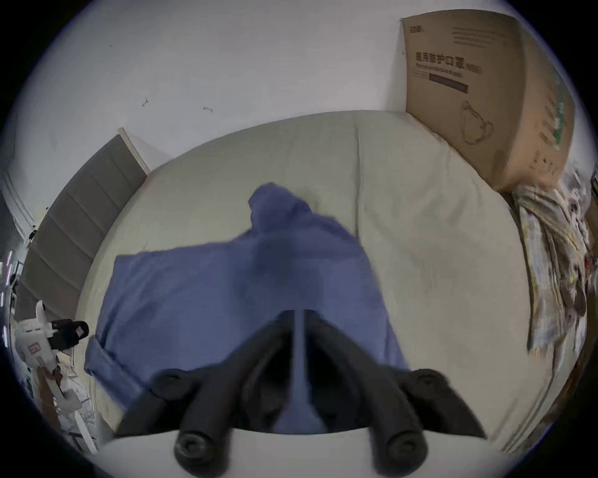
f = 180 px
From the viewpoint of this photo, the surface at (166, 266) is 280 millimetres away.
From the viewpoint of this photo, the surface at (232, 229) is 303 millimetres away.
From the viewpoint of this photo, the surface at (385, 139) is 410 millimetres away.
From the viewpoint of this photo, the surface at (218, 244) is 283 millimetres away.
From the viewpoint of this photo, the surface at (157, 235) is 353 millimetres away.
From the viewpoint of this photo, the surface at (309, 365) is 78 millimetres away.
